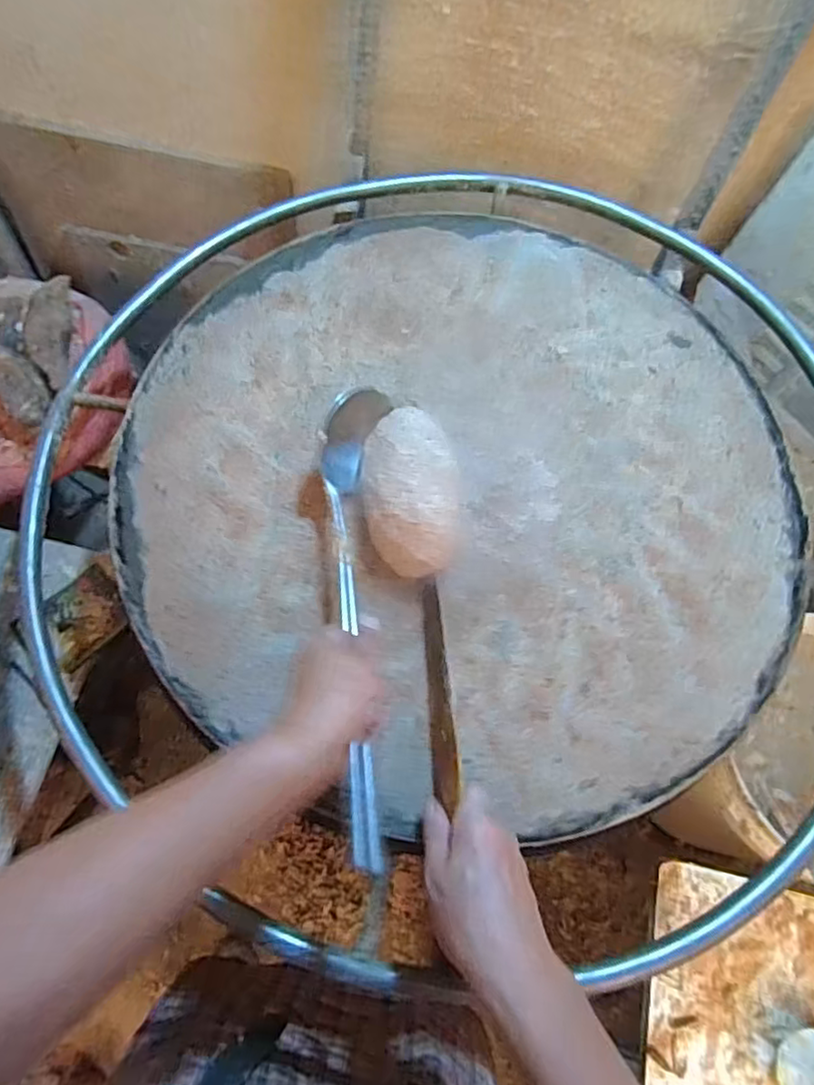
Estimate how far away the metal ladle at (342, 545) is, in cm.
49.7
